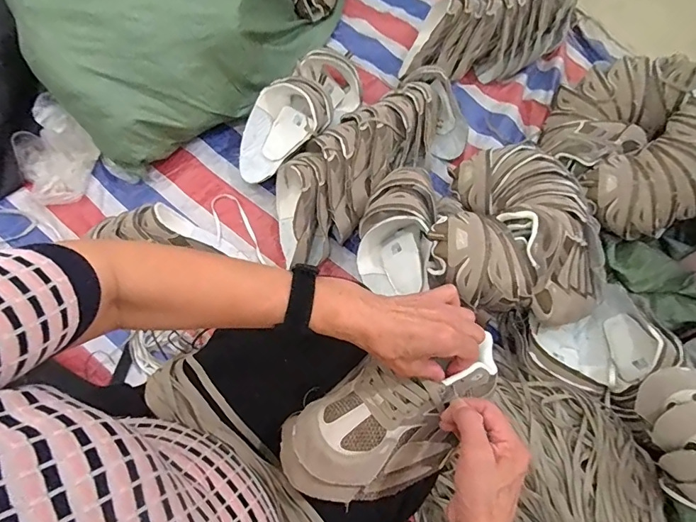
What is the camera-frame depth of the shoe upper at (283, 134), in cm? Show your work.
Edge pixels: (240, 174), (327, 94)
Physical size across the line of sight: about 27.5 cm
Apparent size = sqrt((327 - 240)^2 + (174 - 94)^2) = 118 px
Focal length: about 420 px
Depth = focal length * physical size / apparent size = 420 * 27.5 / 118 = 97.9 cm
